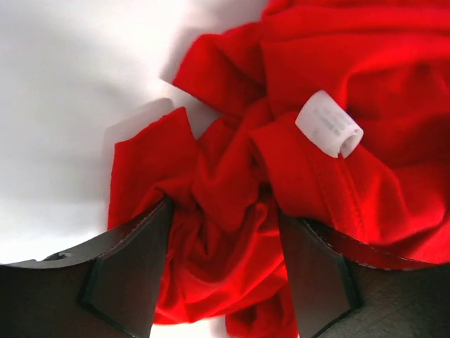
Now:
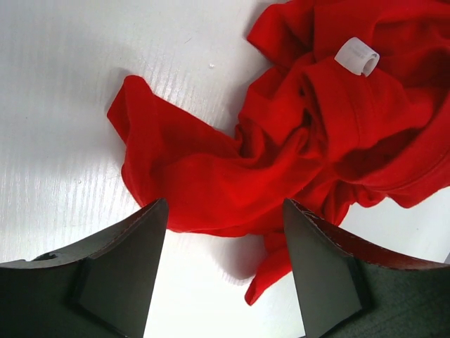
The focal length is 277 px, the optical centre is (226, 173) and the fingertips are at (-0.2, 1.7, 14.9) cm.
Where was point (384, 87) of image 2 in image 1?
[371, 179]
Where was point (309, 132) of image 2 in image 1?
[268, 208]
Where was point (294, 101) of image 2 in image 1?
[249, 170]
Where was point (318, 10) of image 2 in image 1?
[266, 49]
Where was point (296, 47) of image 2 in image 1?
[248, 87]
